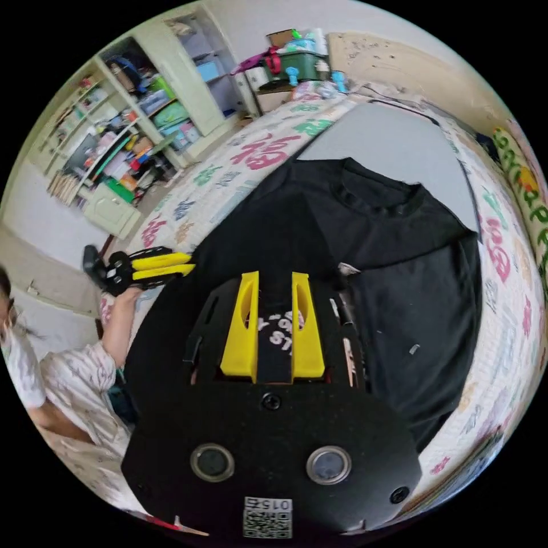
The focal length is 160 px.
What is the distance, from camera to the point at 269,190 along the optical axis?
0.466 metres

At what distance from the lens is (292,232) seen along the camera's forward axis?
15.58 inches

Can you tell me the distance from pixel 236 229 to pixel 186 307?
269 mm

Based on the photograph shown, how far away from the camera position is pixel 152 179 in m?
2.538

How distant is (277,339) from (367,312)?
191mm

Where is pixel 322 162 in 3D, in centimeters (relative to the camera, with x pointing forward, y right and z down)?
(45.5, 16.5, -40.3)

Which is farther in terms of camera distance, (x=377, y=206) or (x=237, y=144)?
(x=237, y=144)

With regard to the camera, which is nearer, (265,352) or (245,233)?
(265,352)

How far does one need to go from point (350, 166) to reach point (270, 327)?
0.546 meters

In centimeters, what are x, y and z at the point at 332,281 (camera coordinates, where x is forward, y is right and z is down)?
(31.7, 11.8, 0.3)

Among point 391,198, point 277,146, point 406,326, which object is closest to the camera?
point 406,326

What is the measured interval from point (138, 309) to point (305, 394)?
73.1 cm

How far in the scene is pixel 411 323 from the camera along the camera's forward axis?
24.9cm

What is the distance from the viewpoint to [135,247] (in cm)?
66.6

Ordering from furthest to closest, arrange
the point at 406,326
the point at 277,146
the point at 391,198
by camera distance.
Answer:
the point at 277,146, the point at 391,198, the point at 406,326

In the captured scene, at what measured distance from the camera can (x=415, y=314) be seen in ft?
0.826

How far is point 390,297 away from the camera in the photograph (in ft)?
0.894

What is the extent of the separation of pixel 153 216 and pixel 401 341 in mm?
1144

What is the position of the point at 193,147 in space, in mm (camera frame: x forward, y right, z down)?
(2335, -1640, -2664)

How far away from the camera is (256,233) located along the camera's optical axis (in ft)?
1.407

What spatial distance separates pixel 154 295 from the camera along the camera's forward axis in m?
0.501

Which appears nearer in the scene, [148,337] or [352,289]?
[352,289]

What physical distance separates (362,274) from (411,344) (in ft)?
0.590
